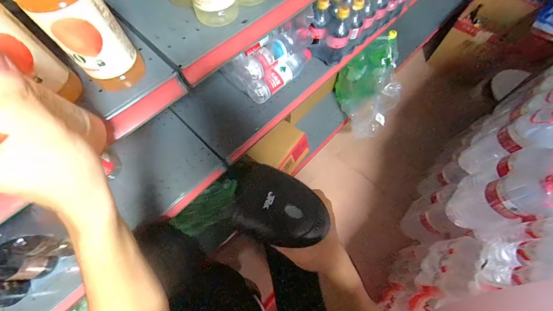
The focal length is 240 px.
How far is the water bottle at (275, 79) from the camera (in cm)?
68.4
